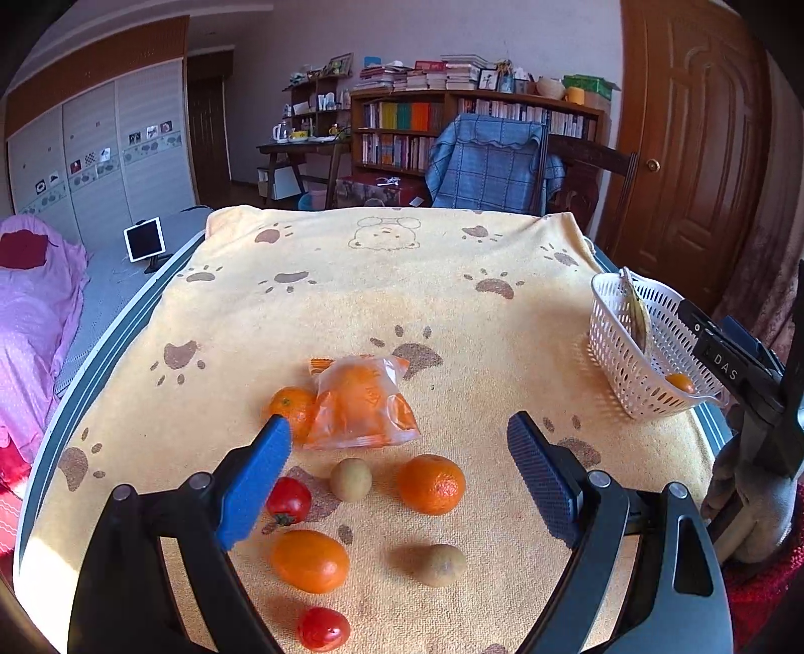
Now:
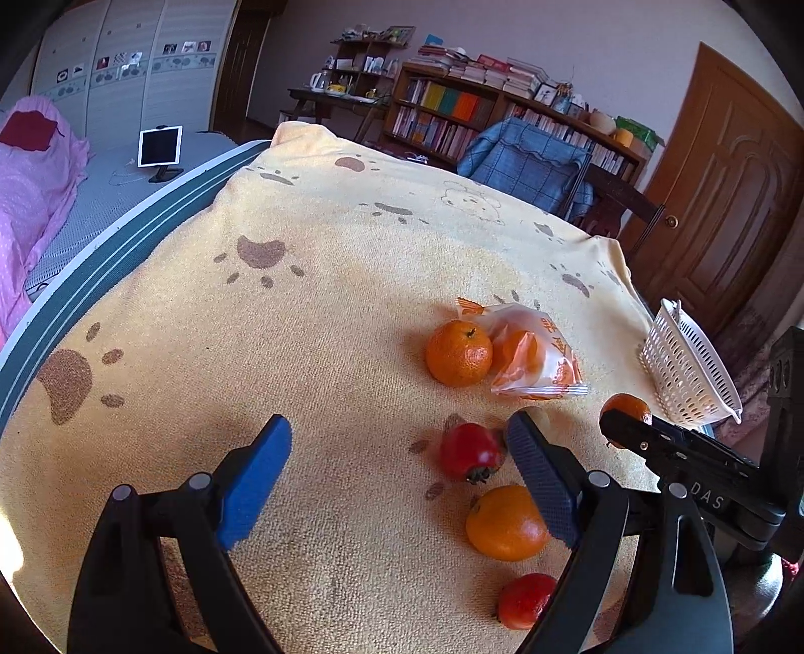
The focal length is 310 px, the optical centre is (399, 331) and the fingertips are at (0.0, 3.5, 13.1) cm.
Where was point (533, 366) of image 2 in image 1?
[341, 422]
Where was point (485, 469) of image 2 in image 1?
[283, 515]
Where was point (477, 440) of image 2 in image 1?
[286, 493]
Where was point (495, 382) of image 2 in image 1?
[306, 441]
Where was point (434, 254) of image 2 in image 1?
[312, 316]
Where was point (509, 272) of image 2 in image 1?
[397, 306]
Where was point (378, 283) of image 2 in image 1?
[256, 360]
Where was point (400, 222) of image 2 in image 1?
[287, 291]
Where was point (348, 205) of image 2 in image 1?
[249, 287]
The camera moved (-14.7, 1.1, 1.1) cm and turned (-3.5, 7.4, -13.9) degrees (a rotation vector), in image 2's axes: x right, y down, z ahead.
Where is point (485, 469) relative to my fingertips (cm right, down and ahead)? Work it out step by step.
In image 1: (283, 515)
Lens distortion: too large to triangulate
Depth ≈ 13.0 cm
Right of the camera ≈ 4.0 cm
Down from the camera ≈ 6.4 cm
From the fingertips = (right, down, depth) - fingertips = (4.0, 6.4, 13.0) - (0.0, 3.5, 13.1) = (4.0, 2.9, -0.1) cm
Would closing now pinch that exact spot? no
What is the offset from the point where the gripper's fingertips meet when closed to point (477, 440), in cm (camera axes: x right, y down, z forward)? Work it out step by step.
In image 1: (286, 493)
Lens distortion: too large to triangulate
Depth ≈ 13.7 cm
Right of the camera ≈ 3.7 cm
Down from the camera ≈ 5.1 cm
From the fingertips = (right, down, depth) - fingertips = (3.7, 5.1, 13.7) - (0.0, 3.5, 13.1) = (3.7, 1.6, 0.6) cm
Would closing now pinch that exact spot? maybe
